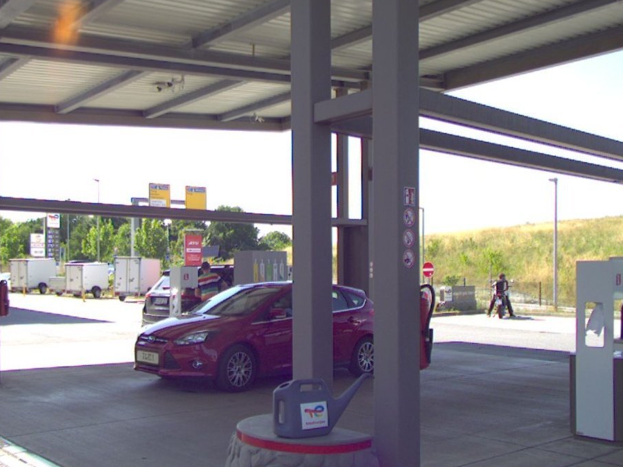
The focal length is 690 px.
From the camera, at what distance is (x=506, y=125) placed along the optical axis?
16.2ft

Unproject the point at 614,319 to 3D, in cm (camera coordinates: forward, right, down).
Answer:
(672, 276, 77)

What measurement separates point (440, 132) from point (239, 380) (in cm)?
466

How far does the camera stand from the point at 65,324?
66.0ft

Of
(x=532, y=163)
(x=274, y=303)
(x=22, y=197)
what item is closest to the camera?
(x=532, y=163)

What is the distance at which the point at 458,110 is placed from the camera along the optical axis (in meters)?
4.49

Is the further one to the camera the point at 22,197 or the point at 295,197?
the point at 22,197

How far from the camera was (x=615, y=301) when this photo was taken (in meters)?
6.73

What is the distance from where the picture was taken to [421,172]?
415 cm

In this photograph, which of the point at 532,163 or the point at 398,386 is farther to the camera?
the point at 398,386

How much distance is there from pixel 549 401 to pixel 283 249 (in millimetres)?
5789

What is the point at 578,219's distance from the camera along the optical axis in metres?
68.7

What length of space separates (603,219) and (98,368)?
2531 inches

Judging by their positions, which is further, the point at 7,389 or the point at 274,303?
the point at 274,303

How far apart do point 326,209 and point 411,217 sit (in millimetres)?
713

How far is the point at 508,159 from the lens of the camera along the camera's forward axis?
6478mm

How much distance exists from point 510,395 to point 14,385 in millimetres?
6633

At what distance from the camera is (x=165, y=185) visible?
62.5 metres

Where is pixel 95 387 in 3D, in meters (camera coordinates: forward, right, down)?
(8.90, -2.91, 2.00)

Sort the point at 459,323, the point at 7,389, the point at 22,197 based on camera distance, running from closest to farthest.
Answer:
1. the point at 7,389
2. the point at 22,197
3. the point at 459,323

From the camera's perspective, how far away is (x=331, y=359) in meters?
4.57

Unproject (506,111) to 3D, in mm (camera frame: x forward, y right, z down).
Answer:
(4920, 1295, -786)

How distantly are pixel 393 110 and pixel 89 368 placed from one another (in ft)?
27.1
